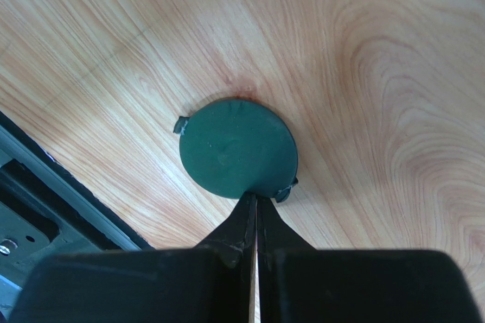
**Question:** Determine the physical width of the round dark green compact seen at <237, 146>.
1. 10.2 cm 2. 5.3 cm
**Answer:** 2.

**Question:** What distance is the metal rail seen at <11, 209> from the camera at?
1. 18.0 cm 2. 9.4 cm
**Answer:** 1.

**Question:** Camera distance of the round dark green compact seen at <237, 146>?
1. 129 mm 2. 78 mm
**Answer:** 1.

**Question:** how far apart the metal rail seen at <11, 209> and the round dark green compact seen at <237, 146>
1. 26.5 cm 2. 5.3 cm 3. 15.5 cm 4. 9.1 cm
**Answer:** 3.

